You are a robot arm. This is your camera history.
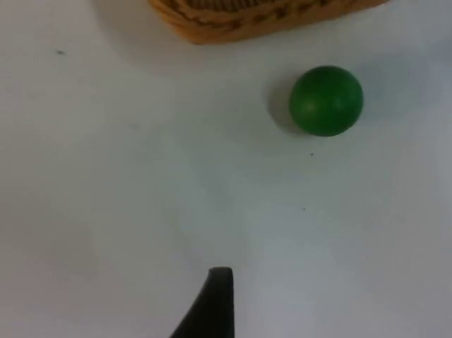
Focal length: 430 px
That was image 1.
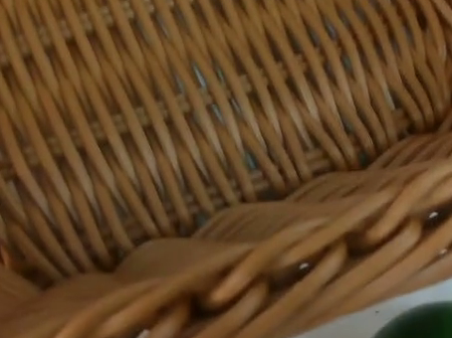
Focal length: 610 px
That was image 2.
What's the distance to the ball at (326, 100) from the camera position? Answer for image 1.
Somewhere near 247 millimeters.
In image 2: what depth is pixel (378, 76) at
The depth is 171 millimeters.
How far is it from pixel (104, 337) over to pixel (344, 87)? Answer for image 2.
Best guess: 110 millimeters.
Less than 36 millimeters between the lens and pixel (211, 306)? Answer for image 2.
No
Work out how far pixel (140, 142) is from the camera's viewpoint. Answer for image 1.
Its depth is about 260 millimeters.
